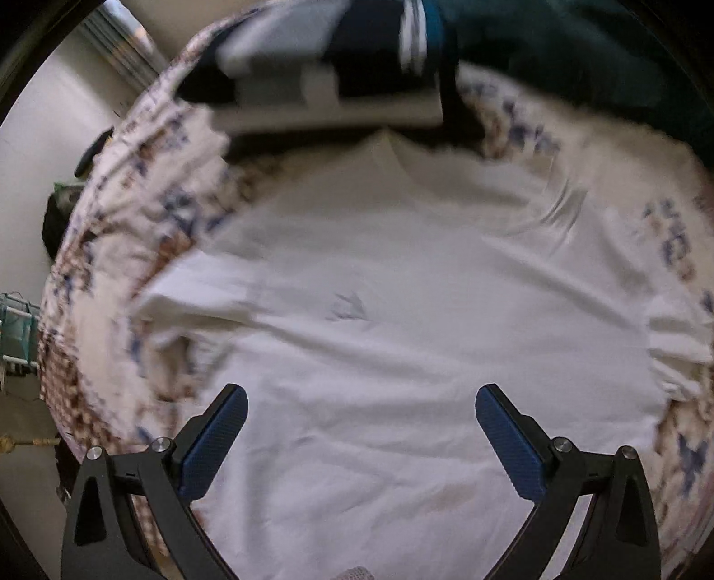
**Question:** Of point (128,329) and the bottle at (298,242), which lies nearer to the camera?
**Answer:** No bottle in this image

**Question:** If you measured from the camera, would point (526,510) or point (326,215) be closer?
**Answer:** Point (526,510)

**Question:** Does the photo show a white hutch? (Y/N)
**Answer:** N

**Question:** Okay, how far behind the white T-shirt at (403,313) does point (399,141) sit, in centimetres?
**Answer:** 7.5cm

